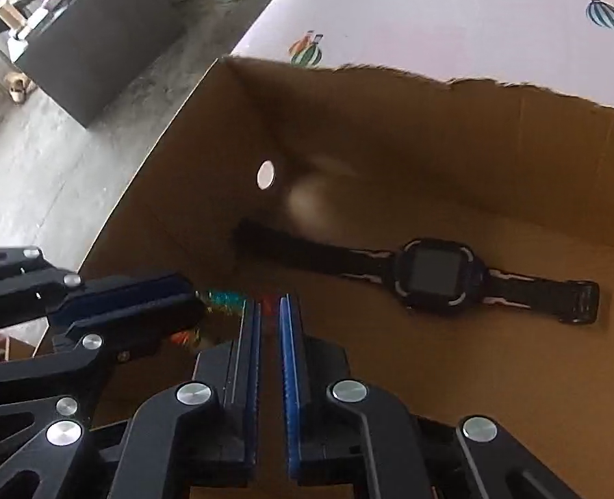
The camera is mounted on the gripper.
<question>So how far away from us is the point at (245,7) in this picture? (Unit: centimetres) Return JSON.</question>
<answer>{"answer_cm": 133.1}</answer>
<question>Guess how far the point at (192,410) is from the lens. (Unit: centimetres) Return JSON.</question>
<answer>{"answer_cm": 7.8}</answer>
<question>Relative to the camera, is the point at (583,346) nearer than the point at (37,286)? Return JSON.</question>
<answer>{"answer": false}</answer>
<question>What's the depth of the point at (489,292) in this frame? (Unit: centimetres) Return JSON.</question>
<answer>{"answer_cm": 23.7}</answer>
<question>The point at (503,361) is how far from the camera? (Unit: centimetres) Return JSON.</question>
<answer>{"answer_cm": 22.3}</answer>
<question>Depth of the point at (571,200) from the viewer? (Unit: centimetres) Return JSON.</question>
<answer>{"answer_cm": 20.8}</answer>
